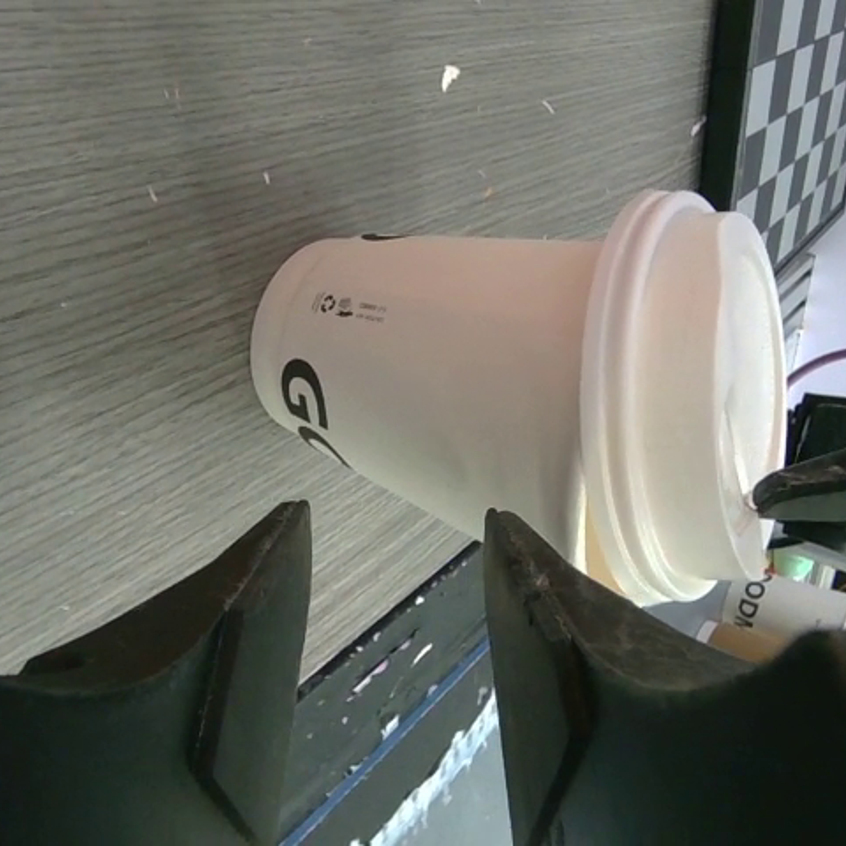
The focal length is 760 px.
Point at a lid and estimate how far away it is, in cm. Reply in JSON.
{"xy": [684, 353], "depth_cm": 13.3}
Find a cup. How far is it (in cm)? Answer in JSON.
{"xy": [540, 379], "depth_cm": 14.6}
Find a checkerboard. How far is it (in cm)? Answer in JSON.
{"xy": [794, 44], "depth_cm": 44.1}
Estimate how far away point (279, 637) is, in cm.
11.0
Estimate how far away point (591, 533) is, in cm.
14.2
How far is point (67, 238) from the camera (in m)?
0.164
